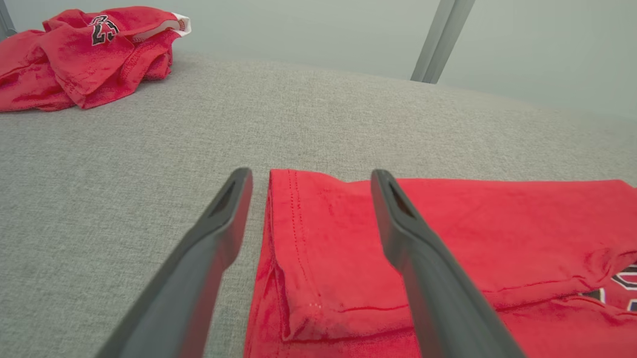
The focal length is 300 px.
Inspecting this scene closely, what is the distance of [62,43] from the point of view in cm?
23.1

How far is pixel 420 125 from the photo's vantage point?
0.312 metres

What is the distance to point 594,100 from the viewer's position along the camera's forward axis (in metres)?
0.771

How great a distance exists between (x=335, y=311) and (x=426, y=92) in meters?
0.336

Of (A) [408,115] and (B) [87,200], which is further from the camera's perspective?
(A) [408,115]

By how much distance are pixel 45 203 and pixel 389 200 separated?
8.54 inches

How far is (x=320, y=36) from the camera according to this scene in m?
0.650

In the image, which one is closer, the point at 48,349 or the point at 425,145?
the point at 48,349

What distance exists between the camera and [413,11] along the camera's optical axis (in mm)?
620

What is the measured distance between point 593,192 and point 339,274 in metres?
0.242

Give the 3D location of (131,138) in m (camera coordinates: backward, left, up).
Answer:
(-0.230, 0.153, 0.033)

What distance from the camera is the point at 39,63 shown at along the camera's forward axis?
0.246 metres

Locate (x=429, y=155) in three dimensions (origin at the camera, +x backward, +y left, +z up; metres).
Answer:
(-0.275, -0.100, 0.021)

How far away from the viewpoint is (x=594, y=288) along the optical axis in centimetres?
19.3

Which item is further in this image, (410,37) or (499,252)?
(410,37)

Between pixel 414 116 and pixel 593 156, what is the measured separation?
20.3 centimetres

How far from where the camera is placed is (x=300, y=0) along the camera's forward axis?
599 mm
